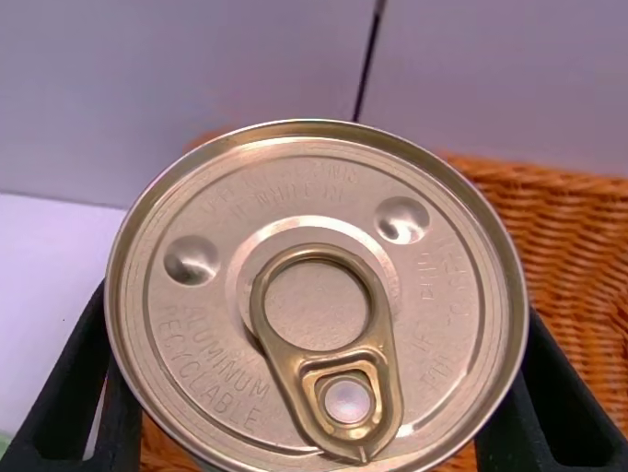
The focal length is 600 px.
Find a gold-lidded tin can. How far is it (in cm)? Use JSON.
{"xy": [317, 297], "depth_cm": 9.6}
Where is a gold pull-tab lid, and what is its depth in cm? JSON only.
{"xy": [337, 384], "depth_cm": 8.9}
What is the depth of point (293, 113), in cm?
31.6
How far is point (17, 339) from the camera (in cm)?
35.5
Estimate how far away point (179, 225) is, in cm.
10.3
